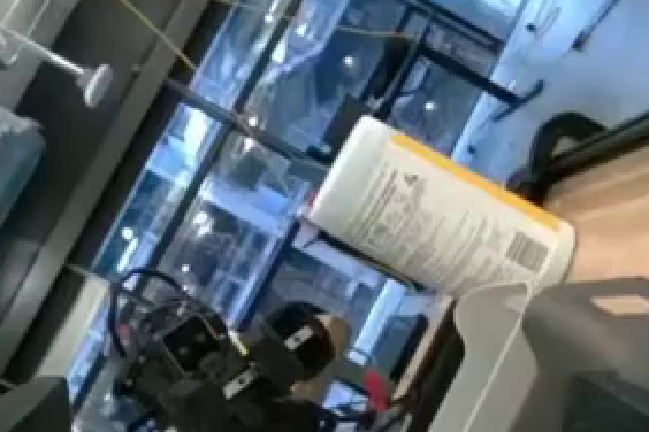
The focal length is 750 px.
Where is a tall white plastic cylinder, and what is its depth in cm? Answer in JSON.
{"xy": [433, 214], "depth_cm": 62.6}
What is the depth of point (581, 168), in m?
0.719
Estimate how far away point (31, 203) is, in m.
4.327
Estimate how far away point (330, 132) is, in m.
4.415
